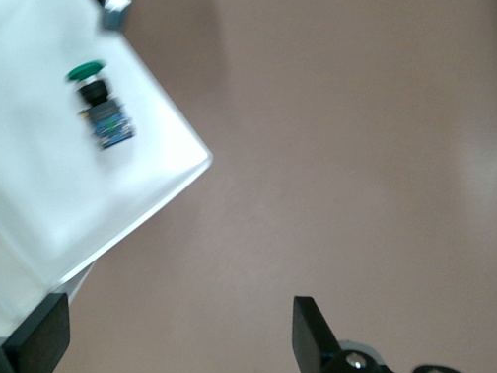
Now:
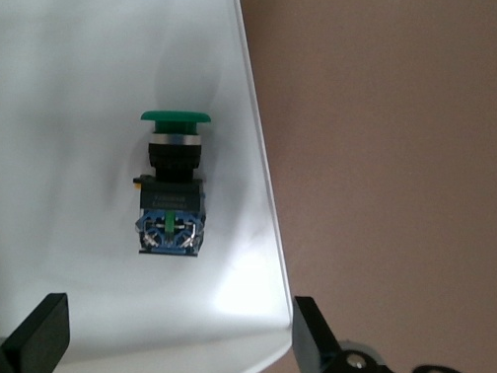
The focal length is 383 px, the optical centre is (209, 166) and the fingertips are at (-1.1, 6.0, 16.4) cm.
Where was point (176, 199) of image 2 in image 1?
[105, 111]
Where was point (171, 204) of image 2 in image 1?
[105, 115]
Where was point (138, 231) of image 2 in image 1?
[97, 138]
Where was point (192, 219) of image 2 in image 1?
[122, 117]
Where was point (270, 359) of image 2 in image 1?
[194, 175]
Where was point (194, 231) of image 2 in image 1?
[127, 123]
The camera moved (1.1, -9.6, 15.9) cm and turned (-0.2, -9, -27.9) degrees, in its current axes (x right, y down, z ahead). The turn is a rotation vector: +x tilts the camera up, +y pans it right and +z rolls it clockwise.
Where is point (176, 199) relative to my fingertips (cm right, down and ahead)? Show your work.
Match in image 1: (105, 111)
Lens distortion: small
Without the rotation = (105, 111) rotated by (0.2, 9, 27.9) degrees = (202, 84)
Parallax in y = 84 - 199 = -115 px
Pixels from centre = 84 - 166 = -82 px
Depth = (focal length * move down - pixels from centre * move ahead) / parallax = (383 * (-9.6) - (-82) * 15.9) / (-115) = (-3676.8 - (-1303.8)) / (-115) = -2373 / (-115) = 20.6 cm
Right of the camera = (x - centre x) * depth / focal length = (176 - 209) * 20.6 / 383 = -1.8 cm
Down from the camera = (y - centre y) * depth / focal length = (199 - 166) * 20.6 / 383 = 1.8 cm
From the fingertips = (right, down, depth) - fingertips = (-1.8, 1.8, 20.6) - (-1.1, 6.0, 16.4) = (-0.7, -4.2, 4.2) cm
Between the fingers? no
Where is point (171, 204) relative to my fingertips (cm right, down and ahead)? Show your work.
Match in image 1: (105, 115)
Lens distortion: small
Without the rotation = (105, 115) rotated by (0.2, 9, 27.9) degrees = (200, 87)
Parallax in y = 87 - 204 = -117 px
Pixels from centre = 87 - 166 = -79 px
Depth = (focal length * move down - pixels from centre * move ahead) / parallax = (383 * (-9.6) - (-79) * 15.9) / (-117) = (-3676.8 - (-1256.1)) / (-117) = -2420.7 / (-117) = 20.7 cm
Right of the camera = (x - centre x) * depth / focal length = (171 - 209) * 20.7 / 383 = -2.1 cm
Down from the camera = (y - centre y) * depth / focal length = (204 - 166) * 20.7 / 383 = 2.1 cm
From the fingertips = (right, down, depth) - fingertips = (-2.1, 2.1, 20.7) - (-1.1, 6.0, 16.4) = (-1.0, -3.9, 4.3) cm
Between the fingers? no
